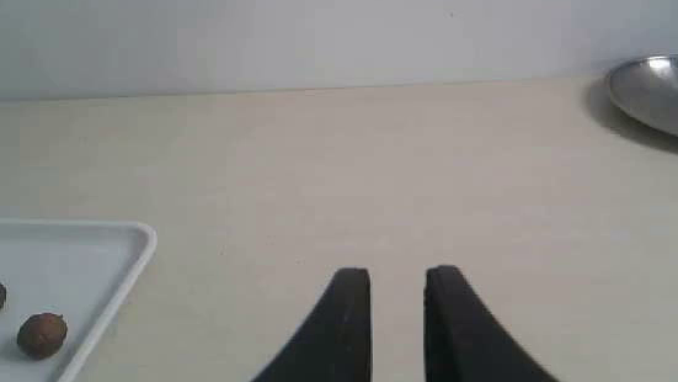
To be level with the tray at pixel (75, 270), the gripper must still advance 26.7 centimeters.
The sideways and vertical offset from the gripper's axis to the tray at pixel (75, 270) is 21.7 centimeters left and 15.7 centimeters down.
